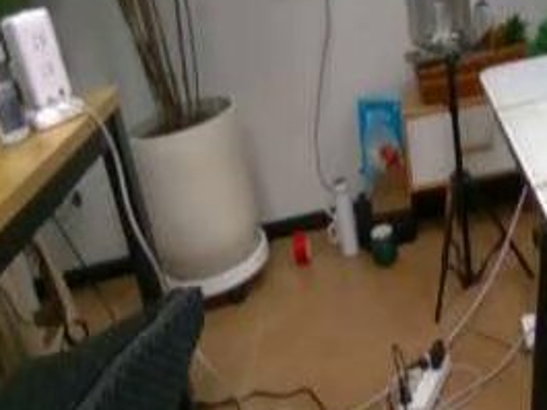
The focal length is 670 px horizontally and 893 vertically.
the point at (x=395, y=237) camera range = 93.7 in
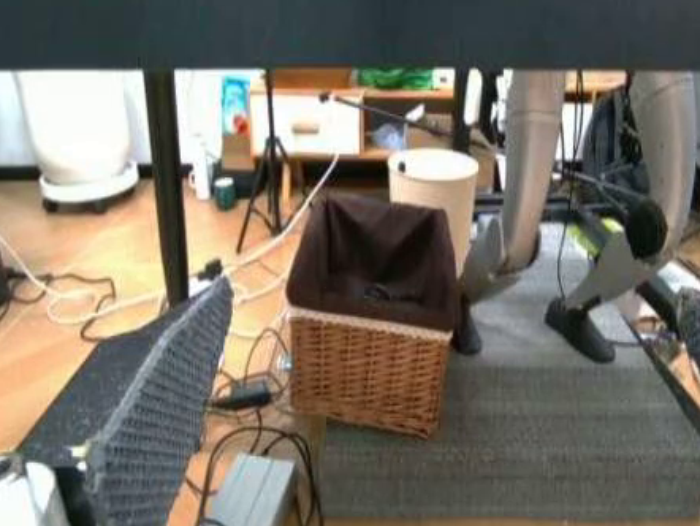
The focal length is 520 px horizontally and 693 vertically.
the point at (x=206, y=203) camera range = 94.4 in
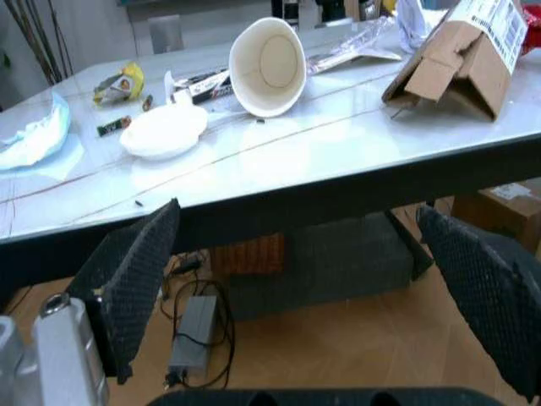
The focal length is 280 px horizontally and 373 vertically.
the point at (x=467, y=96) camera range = 10.5 in
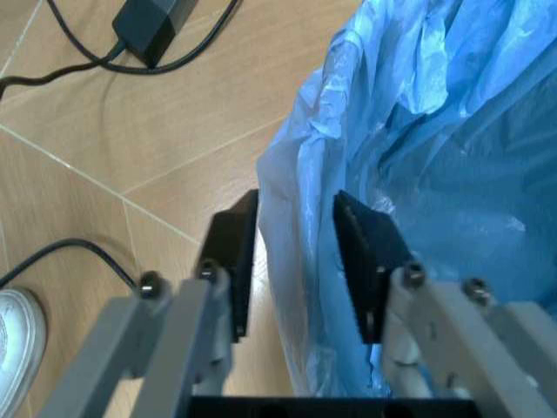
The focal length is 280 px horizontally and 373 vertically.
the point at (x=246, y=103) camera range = 14.2 in
